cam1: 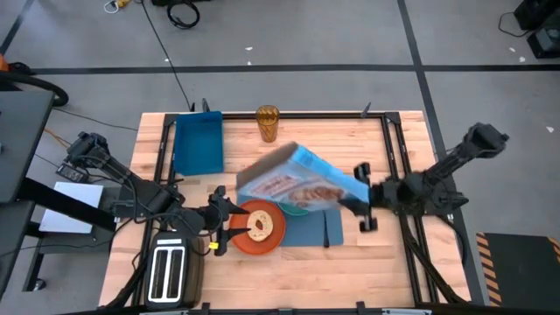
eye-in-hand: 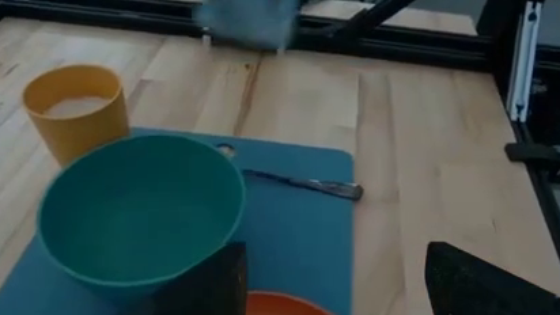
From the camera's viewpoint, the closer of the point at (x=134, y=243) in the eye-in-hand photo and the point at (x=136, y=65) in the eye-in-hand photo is the point at (x=134, y=243) in the eye-in-hand photo.
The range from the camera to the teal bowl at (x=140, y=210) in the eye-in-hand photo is 39.7 centimeters.
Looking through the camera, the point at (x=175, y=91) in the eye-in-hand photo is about 56.9 centimeters away.
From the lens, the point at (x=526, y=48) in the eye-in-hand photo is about 56.5 centimeters away.
